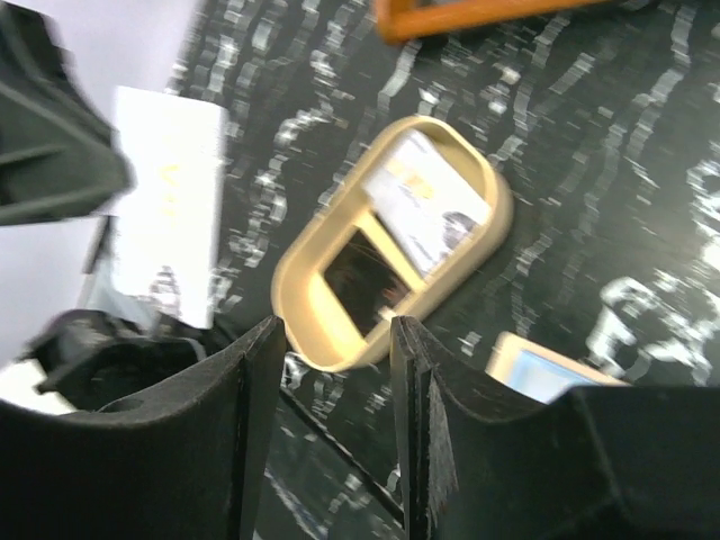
left or right to line up w/ the white card at column 171, row 135?
left
How far away from the fingertips is the tan card holder tray at column 321, row 329? (in cm)
about 21.4 cm
Distance the end effector must still advance to draw level with the white card at column 171, row 135? (in cm)
about 5.9 cm
